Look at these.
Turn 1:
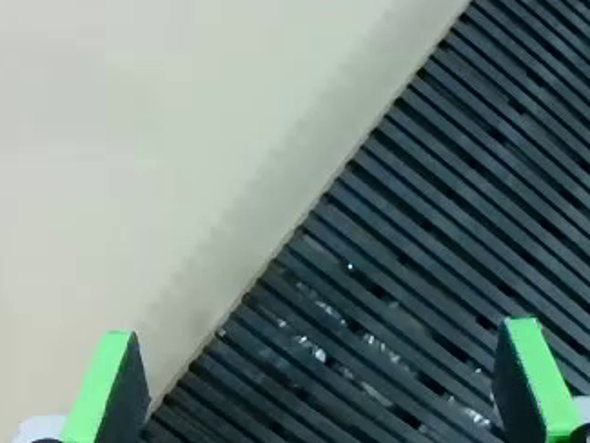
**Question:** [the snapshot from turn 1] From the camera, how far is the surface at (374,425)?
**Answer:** The depth is 231mm.

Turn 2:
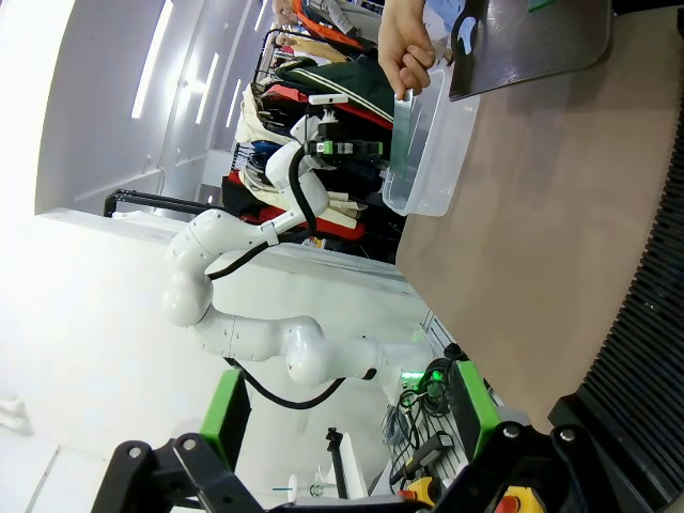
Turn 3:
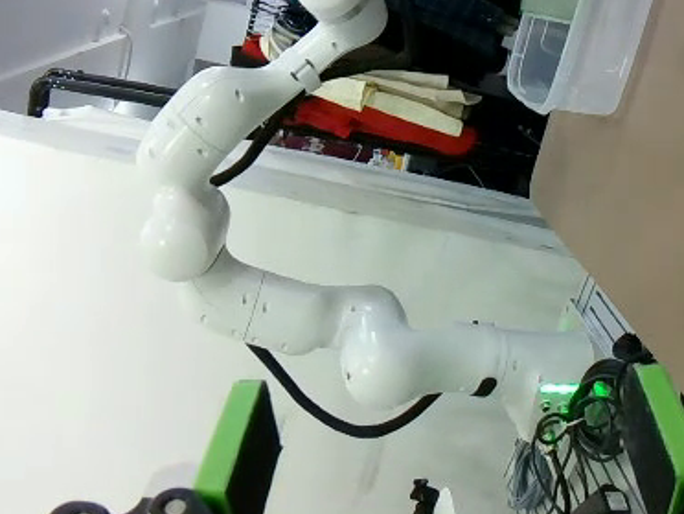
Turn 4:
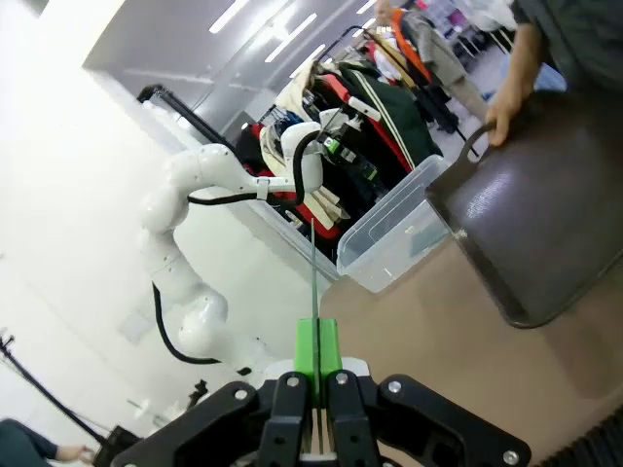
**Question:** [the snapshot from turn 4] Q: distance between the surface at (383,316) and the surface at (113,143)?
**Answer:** About 1856mm apart.

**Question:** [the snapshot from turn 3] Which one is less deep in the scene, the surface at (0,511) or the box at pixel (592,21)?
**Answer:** That would be the box at pixel (592,21).

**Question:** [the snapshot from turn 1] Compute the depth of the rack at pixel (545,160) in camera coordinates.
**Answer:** Its depth is about 249mm.

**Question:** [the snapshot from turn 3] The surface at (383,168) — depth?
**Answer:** It's about 2417mm away.

